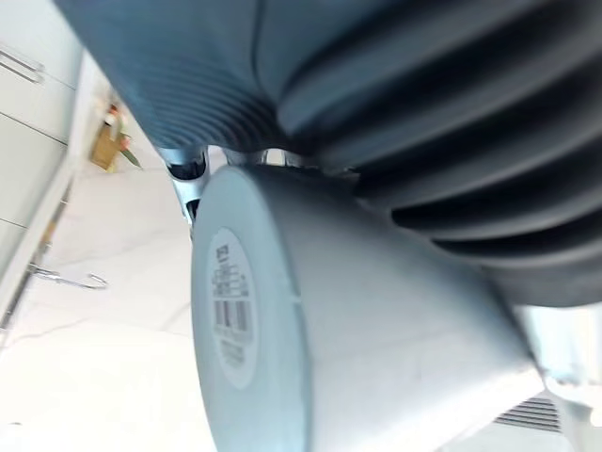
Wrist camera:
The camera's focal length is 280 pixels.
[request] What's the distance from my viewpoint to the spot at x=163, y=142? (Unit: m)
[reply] 0.087 meters from the camera.
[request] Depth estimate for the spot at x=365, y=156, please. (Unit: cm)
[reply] It's roughly 6.1 centimeters from the lens.
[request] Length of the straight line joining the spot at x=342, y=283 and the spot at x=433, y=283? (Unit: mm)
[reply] Best guess: 24 millimeters.
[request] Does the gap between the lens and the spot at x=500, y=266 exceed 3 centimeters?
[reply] yes
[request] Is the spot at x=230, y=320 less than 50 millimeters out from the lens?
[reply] no
